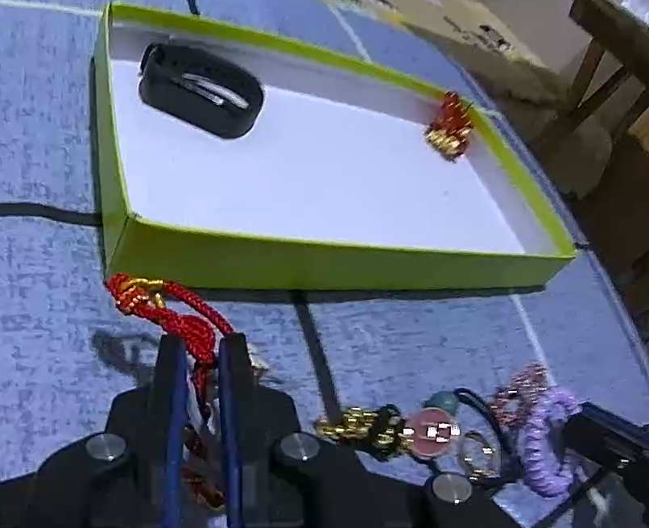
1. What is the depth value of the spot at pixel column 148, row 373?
Looks like 146 mm.
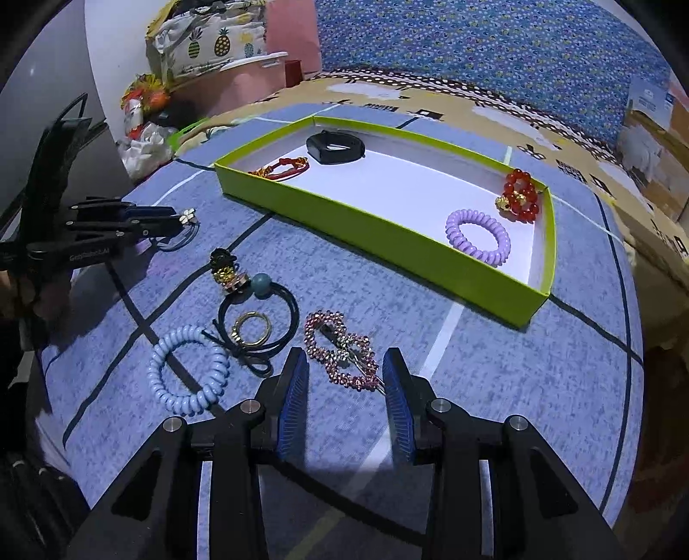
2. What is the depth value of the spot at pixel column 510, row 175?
Looks like 183 mm.
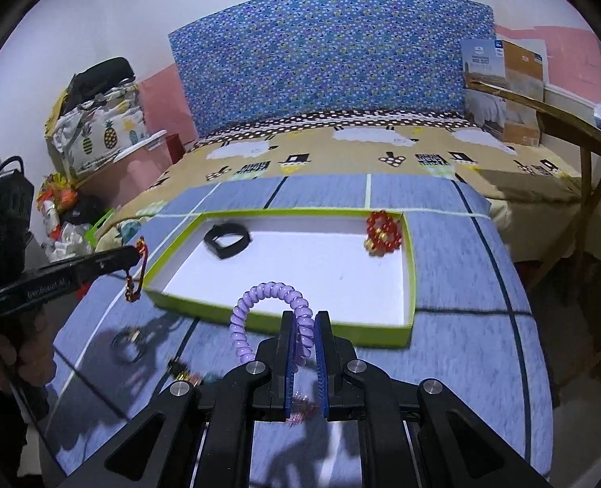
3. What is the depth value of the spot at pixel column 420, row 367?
Looks like 155 mm.
